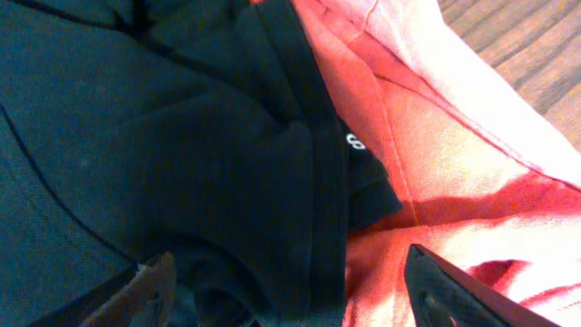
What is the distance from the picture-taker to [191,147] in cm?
10.3

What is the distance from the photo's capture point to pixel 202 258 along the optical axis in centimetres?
9.9

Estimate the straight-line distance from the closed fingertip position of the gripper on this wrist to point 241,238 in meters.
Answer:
0.019

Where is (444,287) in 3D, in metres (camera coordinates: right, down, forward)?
(0.037, 0.030, 0.069)

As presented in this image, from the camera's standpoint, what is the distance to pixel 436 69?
12.4 centimetres

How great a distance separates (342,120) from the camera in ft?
0.424

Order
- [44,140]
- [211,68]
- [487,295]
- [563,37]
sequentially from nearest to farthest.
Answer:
[487,295]
[44,140]
[211,68]
[563,37]

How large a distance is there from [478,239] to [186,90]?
0.128 m

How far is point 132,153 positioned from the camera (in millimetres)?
98

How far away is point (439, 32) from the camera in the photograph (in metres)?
0.121

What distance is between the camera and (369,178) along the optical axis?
118mm

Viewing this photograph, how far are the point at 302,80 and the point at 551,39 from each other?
0.127 metres

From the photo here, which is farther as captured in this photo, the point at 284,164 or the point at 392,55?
the point at 392,55

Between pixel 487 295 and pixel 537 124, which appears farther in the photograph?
pixel 537 124

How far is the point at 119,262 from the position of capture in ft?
0.318

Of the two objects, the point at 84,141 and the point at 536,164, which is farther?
the point at 536,164

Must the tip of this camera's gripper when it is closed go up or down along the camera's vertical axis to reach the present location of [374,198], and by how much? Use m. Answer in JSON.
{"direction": "up", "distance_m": 0.020}

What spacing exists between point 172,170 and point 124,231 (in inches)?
0.99

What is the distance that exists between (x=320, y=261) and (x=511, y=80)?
0.417ft

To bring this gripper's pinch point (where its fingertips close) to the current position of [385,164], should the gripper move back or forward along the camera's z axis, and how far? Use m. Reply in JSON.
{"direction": "forward", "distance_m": 0.036}

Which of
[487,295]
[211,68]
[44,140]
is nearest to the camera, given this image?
[487,295]

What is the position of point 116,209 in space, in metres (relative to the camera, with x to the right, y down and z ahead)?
(-0.056, 0.016, 0.096)

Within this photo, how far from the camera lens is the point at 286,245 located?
0.102 m

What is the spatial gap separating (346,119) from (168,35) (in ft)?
0.273

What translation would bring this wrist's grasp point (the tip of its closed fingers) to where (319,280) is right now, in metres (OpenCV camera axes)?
(0.011, 0.006, 0.008)

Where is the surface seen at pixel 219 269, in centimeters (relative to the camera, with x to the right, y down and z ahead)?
(-2.3, 3.6, 9.9)

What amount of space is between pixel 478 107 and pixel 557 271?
2.76 inches
